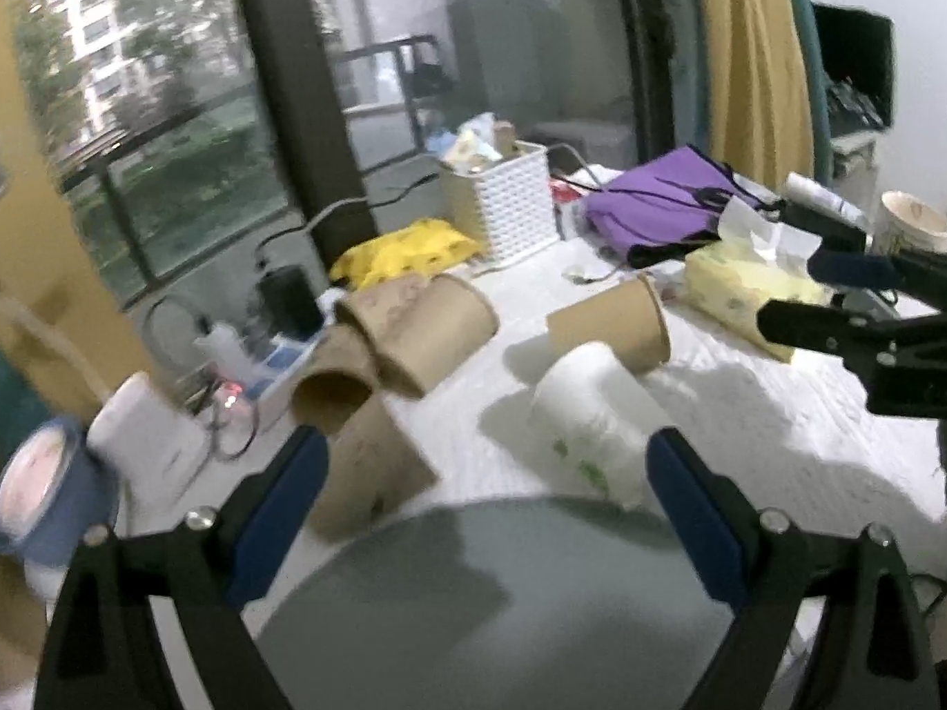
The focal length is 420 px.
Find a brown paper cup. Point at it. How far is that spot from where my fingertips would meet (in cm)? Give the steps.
Where the fingertips would meet: at (483, 427), depth ≈ 13.1 cm
Brown paper cup: at (450, 321), depth ≈ 32.3 cm
Ahead = object depth - fingertip depth = 32.3 - 13.1 = 19.2 cm
Right of the fingertips ≈ -2.5 cm
Down from the fingertips ≈ -3.1 cm
Total distance = sqrt(ahead^2 + right^2 + down^2) = sqrt(19.2^2 + (-2.5)^2 + (-3.1)^2) = 19.6 cm
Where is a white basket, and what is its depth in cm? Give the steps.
Position in the image: (500, 206)
Edge pixels: (454, 224), (550, 190)
Size in pixels = sqrt((550 - 454)^2 + (224 - 190)^2) = 102 px
Real size ≈ 11.4 cm
Depth = focal length * real size / size in pixels = 420 * 11.4 / 102 = 46.9 cm
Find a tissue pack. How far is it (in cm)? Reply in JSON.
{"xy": [729, 284], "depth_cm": 29.4}
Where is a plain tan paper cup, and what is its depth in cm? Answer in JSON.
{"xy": [354, 371], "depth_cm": 28.2}
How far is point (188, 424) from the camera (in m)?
0.326
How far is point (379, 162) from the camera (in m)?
0.540
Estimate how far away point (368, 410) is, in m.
0.236
